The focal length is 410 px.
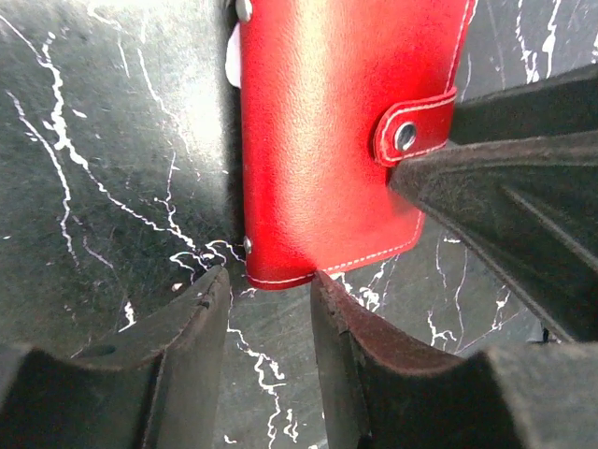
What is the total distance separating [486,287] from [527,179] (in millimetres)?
153

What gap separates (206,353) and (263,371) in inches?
3.52

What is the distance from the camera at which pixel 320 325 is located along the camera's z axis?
11.5cm

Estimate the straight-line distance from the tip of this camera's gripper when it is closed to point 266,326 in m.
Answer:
0.034

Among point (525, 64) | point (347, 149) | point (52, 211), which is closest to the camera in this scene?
point (52, 211)

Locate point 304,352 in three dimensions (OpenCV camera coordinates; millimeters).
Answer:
(2, 60, 190)

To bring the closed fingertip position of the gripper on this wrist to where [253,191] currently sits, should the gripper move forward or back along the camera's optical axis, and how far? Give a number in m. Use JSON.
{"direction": "back", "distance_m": 0.018}

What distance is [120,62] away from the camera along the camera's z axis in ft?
0.348

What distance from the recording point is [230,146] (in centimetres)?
13.2

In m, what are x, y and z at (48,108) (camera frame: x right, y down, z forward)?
(-0.066, -0.030, 0.101)

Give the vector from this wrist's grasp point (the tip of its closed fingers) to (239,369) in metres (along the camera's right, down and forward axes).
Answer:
(-0.014, 0.044, 0.025)

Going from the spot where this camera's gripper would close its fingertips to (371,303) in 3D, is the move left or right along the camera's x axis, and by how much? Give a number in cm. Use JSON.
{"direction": "right", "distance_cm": 4.7}

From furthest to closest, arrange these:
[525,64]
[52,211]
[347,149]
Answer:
[525,64] > [347,149] > [52,211]

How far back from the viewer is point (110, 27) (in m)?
0.102

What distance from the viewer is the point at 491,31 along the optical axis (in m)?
0.170

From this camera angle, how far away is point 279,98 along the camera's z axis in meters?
0.117

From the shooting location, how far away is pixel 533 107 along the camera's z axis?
0.147 metres

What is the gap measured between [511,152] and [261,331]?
11.4cm

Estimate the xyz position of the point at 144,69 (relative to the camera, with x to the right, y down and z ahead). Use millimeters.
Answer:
(-43, -43, 110)

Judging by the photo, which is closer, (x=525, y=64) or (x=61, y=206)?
(x=61, y=206)

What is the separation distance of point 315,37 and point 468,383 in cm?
10.1

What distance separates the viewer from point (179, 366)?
0.074 metres

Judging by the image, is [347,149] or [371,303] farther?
[371,303]

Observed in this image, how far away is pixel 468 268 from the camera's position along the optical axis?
232 mm

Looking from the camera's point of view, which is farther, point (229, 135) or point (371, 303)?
point (371, 303)

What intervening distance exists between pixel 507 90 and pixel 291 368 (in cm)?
14.6

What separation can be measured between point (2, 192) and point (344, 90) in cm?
10.1
